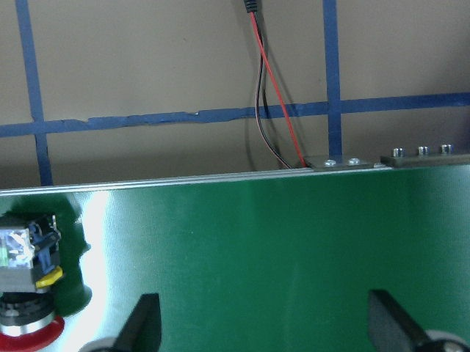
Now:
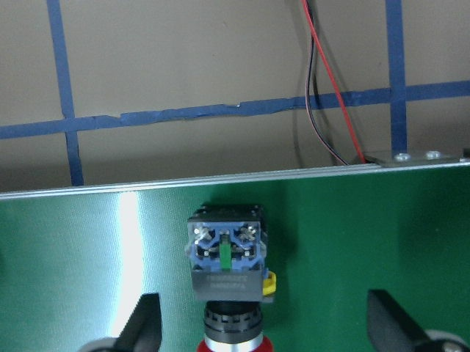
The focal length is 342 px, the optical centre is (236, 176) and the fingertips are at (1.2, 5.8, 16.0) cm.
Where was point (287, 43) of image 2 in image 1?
[240, 60]
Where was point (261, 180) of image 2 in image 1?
[215, 183]
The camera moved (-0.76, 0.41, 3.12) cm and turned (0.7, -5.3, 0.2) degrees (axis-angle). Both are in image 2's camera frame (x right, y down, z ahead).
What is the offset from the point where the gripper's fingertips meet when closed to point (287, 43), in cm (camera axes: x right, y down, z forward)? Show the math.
Match in image 1: (240, 60)
Lens distortion: small
Without the rotation = (240, 60) rotated by (-0.7, 5.3, -0.2) degrees = (271, 64)
Parallax in y = 64 − 43 = 21 px
Pixels from centre = 64 − 176 = -112 px
Depth = (focal length × move down − pixels from centre × move ahead) / parallax = (342 × 0.41 − (-112) × 3.12) / 21 = (140.22 − (-349.44)) / 21 = 489.66 / 21 = 23.3 cm
Right of the camera = (x − centre x) × depth / focal length = (287 − 236) × 23.3 / 342 = 3.5 cm
Down from the camera = (y − centre y) × depth / focal length = (43 − 176) × 23.3 / 342 = -9.1 cm
Offset = (right, down, depth) − fingertips = (3.5, -9.1, 23.3) − (1.2, 5.8, 16.0) = (2.3, -14.9, 7.3) cm
Would the fingertips close on that exact spot? no
